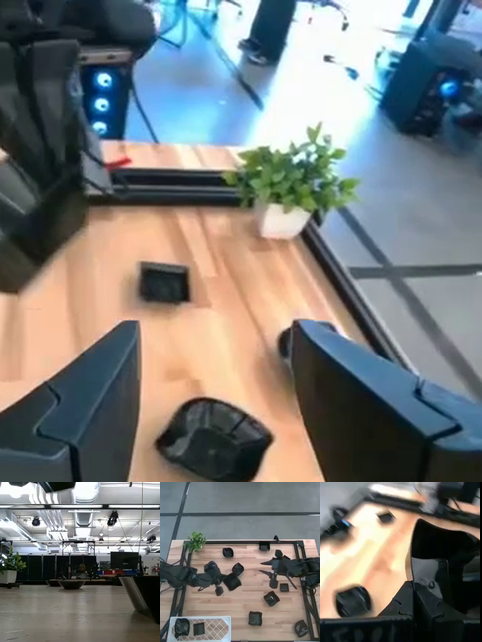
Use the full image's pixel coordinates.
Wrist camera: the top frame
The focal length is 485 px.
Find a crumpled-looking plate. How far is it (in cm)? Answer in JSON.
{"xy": [214, 442], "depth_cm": 44.4}
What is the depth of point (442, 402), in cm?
6.8
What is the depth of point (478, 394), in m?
1.729
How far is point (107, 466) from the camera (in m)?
0.074
